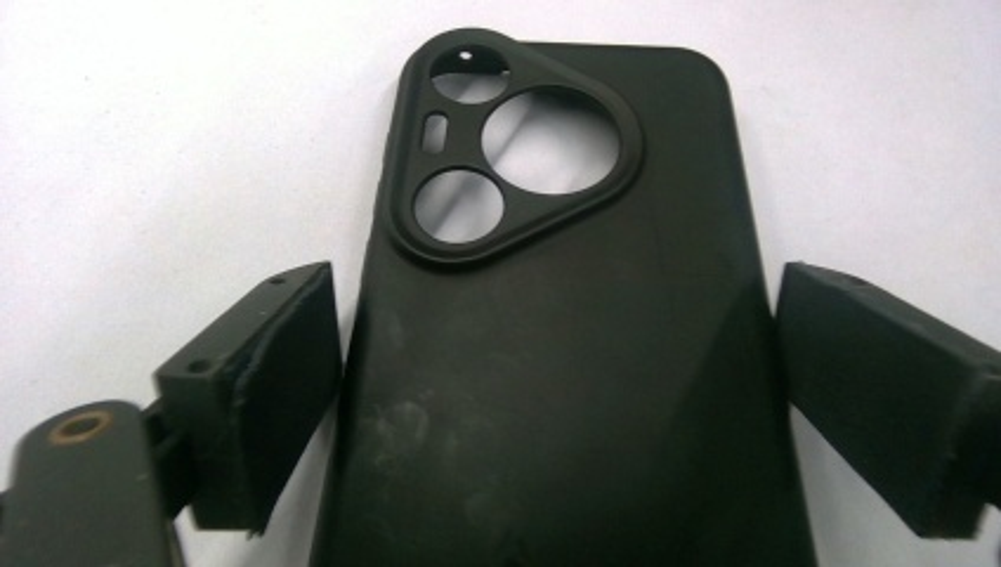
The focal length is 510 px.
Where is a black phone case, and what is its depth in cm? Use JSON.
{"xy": [565, 435], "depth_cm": 8.2}
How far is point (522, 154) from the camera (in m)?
0.120
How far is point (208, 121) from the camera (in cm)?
12.6
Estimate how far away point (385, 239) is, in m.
0.098
